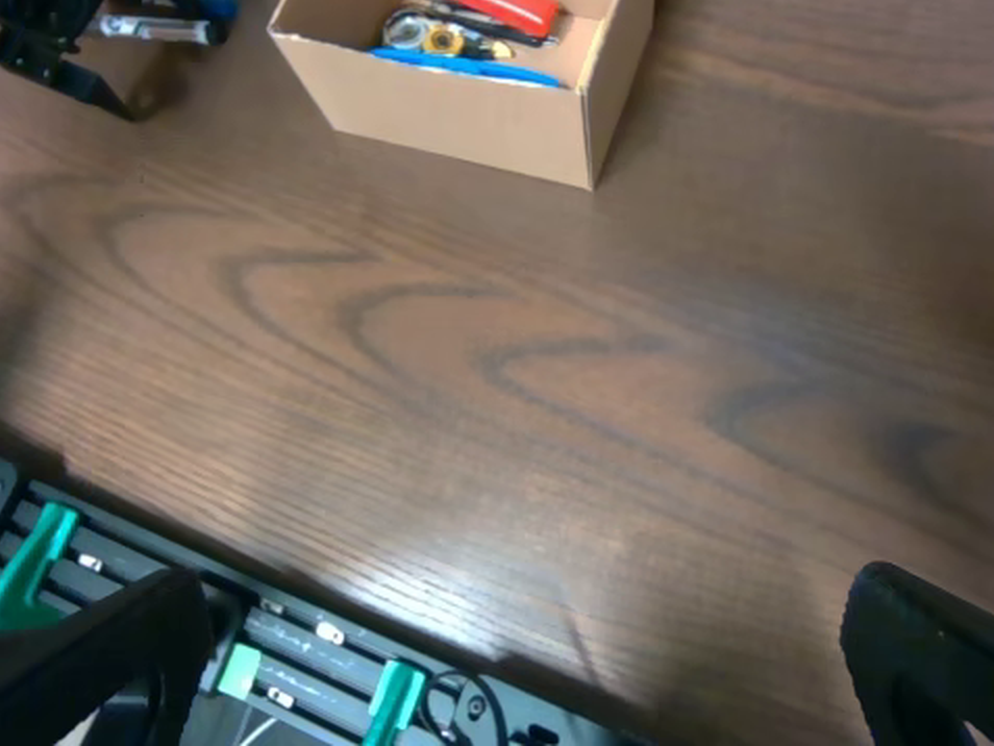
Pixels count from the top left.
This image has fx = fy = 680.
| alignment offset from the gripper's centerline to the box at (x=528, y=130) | right: 3 mm, up: 34 mm |
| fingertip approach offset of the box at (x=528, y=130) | 339 mm |
